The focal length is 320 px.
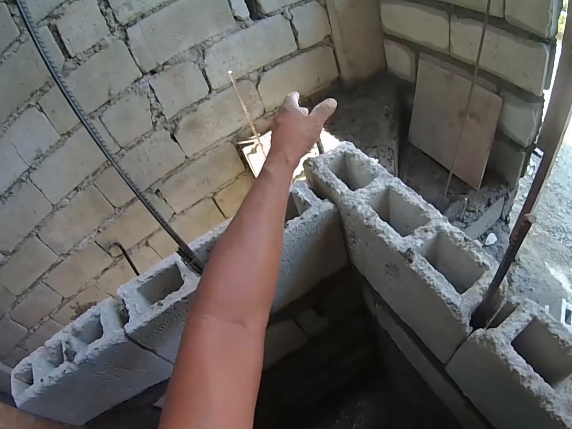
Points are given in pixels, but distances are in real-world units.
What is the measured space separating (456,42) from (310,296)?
1033 mm

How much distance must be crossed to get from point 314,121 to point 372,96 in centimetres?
109.3

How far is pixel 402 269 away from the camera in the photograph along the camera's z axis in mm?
410

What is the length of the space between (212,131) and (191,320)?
3.805 ft

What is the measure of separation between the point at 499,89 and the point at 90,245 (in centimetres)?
183.5

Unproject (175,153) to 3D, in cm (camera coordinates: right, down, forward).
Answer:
(-47.9, -25.9, 130.9)

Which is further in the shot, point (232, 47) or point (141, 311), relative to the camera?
point (232, 47)

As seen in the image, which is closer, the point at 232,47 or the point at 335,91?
the point at 232,47

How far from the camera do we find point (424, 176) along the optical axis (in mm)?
1287

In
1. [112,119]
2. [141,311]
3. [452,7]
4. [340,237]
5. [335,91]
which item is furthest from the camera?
[335,91]

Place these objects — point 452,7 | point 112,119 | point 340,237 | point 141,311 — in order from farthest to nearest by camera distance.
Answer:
point 112,119 → point 452,7 → point 340,237 → point 141,311

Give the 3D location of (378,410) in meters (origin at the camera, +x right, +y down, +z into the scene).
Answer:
(0.371, 0.842, 1.156)

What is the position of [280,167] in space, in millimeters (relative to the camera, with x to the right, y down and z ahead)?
(-7, -60, 408)

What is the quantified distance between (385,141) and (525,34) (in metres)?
0.661

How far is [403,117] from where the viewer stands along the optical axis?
4.532ft

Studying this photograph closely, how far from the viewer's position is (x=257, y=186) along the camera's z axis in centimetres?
39.7

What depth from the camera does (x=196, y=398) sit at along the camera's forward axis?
0.213 metres

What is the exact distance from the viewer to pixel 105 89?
1014mm

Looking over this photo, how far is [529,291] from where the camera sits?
1.210 m

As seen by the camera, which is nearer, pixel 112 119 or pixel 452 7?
pixel 452 7

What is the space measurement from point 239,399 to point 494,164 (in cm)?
133.5

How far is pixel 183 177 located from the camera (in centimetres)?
139.8

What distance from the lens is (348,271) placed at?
2.087 ft
